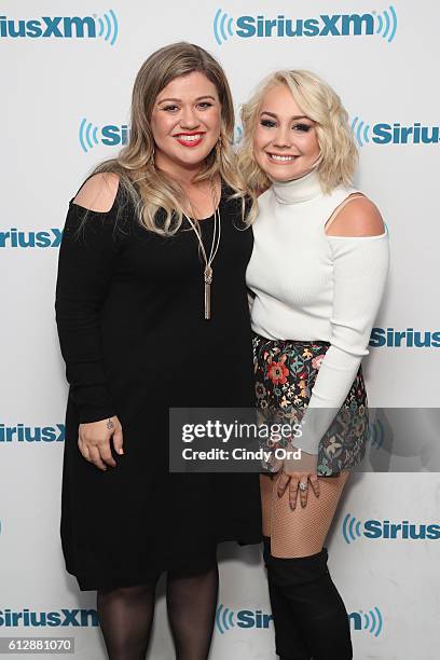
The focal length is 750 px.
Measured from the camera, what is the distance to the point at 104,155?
179 cm

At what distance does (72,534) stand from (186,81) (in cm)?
98

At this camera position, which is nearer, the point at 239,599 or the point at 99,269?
the point at 99,269

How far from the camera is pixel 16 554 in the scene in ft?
6.59

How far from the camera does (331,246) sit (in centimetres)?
149

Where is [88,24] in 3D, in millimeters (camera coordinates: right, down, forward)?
(-302, -704, 1732)

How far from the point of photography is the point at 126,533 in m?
1.60

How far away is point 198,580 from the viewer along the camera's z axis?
179 cm

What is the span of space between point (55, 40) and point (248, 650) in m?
1.65

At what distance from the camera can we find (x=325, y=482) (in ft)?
5.33

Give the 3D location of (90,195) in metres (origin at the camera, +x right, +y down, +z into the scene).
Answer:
(-0.25, -0.26, 1.47)

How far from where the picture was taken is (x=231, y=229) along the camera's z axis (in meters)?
1.59

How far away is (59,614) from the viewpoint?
80.6 inches

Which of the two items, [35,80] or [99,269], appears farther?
[35,80]

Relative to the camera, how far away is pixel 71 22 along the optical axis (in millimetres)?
1735

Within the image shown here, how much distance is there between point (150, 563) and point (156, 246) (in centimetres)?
69

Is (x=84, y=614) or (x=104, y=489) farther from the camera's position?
(x=84, y=614)

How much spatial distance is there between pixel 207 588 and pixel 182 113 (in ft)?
3.59

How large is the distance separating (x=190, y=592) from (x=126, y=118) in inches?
44.7

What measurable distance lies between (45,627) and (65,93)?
4.59 feet

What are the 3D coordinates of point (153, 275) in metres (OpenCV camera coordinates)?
(-0.13, -0.11, 1.48)
